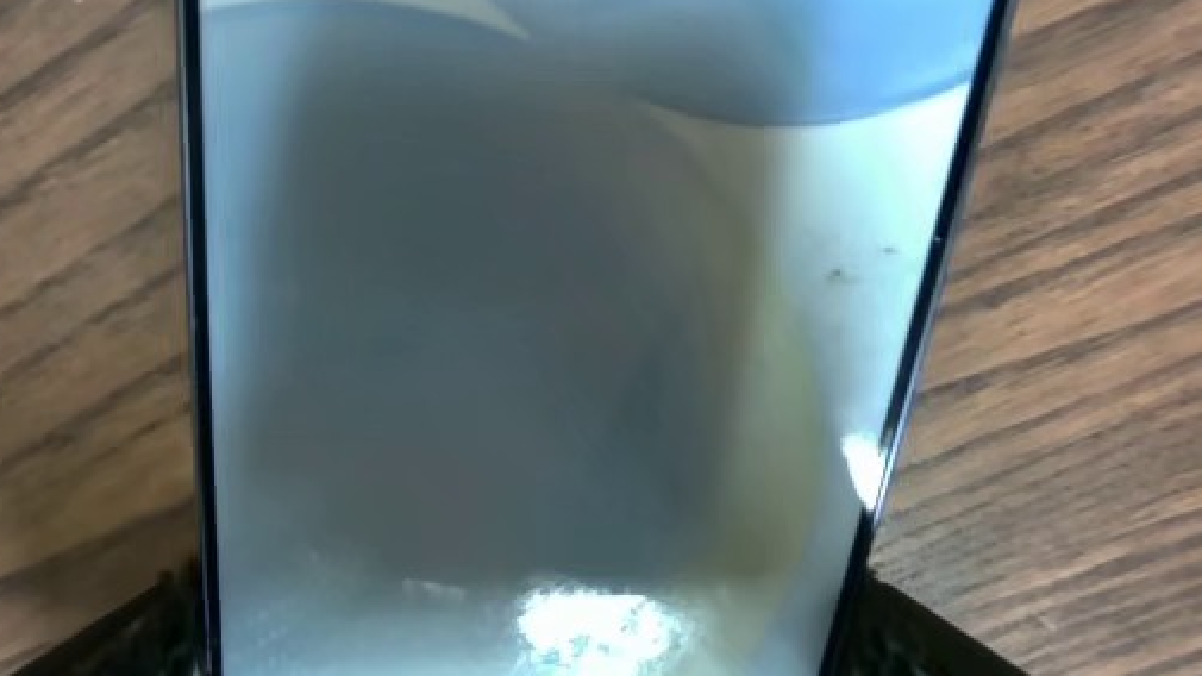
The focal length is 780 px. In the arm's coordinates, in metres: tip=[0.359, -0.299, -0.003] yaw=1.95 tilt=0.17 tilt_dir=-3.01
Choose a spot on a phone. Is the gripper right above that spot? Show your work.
Phone: pixel (579, 139)
Going straight down, the gripper lands at: (529, 617)
Error right in the image ≈ 0.005 m
Error up in the image ≈ 0.057 m
Image right, in the arm's axes = (cos(yaw), sin(yaw)) = (cos(1.95), sin(1.95)) = (-0.370, 0.929)
Image up, in the arm's axes = (-sin(yaw), cos(yaw)) = (-0.929, -0.370)
Move = error right × image right + error up × image up = 0.005 × (-0.370, 0.929) + 0.057 × (-0.929, -0.370) = (-0.055, -0.016) m
New position = tip + move = (0.359, -0.299) + (-0.055, -0.016) = (0.304, -0.315) m
Length of the move = √((-0.055)² + (-0.016)²) = 0.057 m
Lined up (within 0.02 m)? 0.057 ≥ 0.02, so no
